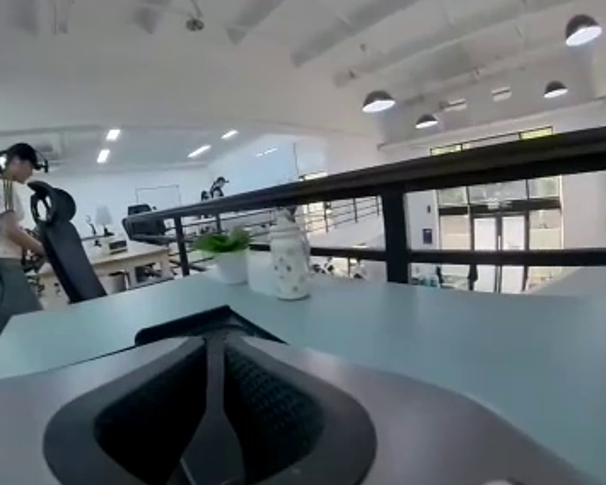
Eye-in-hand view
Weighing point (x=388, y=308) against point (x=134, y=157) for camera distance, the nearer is point (x=388, y=308).
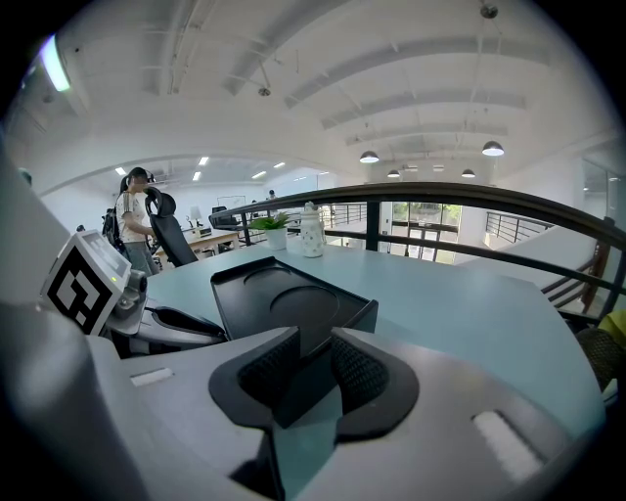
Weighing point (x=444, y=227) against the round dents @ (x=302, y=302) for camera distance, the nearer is the round dents @ (x=302, y=302).
